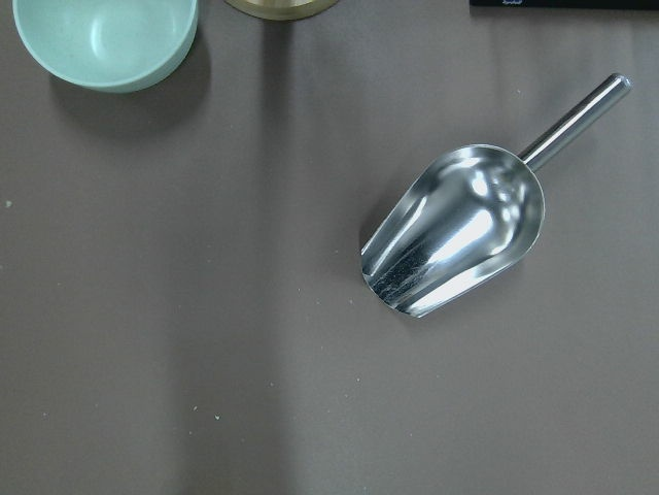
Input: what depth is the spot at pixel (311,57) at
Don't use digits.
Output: forty centimetres
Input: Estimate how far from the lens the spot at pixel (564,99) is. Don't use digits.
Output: forty centimetres
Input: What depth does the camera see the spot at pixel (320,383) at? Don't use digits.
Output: thirty-nine centimetres
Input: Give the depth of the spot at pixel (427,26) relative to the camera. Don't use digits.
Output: forty-one centimetres
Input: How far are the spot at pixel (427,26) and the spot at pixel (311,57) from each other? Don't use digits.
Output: ten centimetres
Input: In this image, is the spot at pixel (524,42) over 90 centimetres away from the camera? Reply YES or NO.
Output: NO
